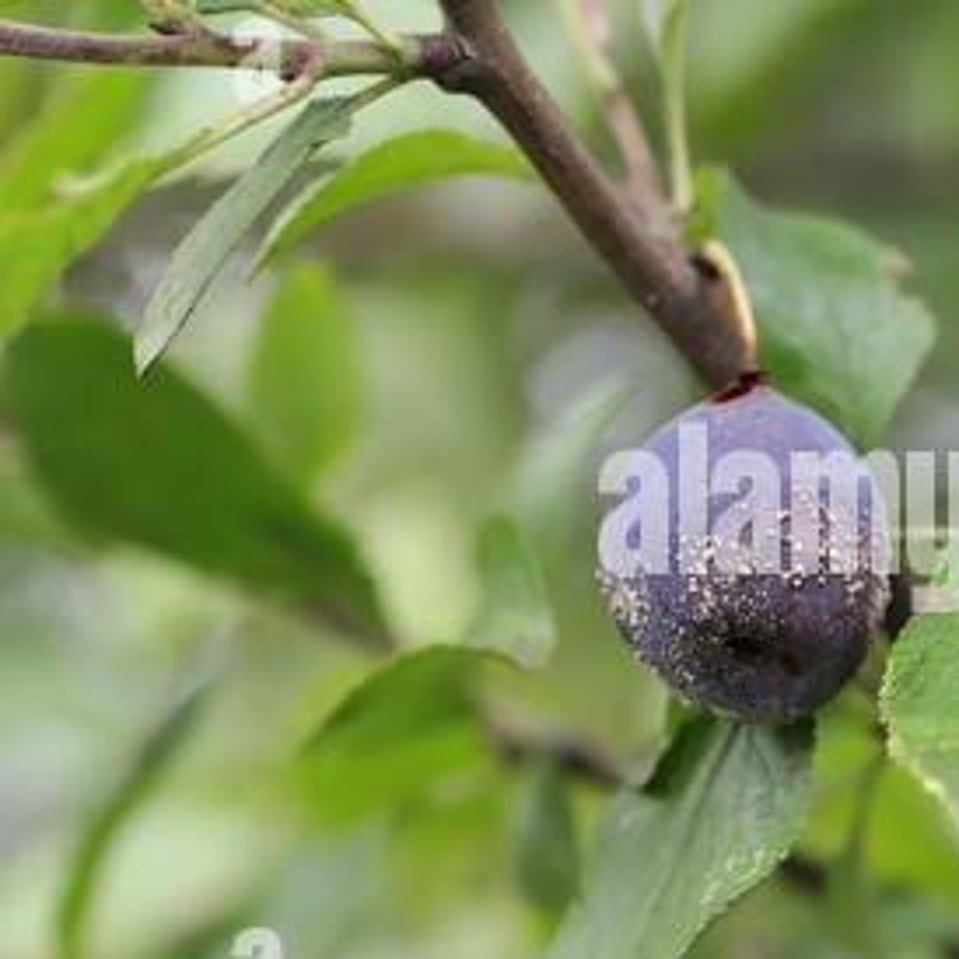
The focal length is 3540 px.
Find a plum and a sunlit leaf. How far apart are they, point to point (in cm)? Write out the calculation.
Plum: at (747, 558), depth ≈ 41.1 cm
Sunlit leaf: at (666, 876), depth ≈ 43.4 cm
Offset across the image ≈ 4.0 cm
Depth offset = 43.4 − 41.1 = 2.3 cm
Distance = √(offset across the image² + depth offset²) = √(4.0² + 2.3²) = 4.6 cm
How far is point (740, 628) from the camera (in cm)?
41.2
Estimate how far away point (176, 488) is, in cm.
56.1
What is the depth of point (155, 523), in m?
0.569
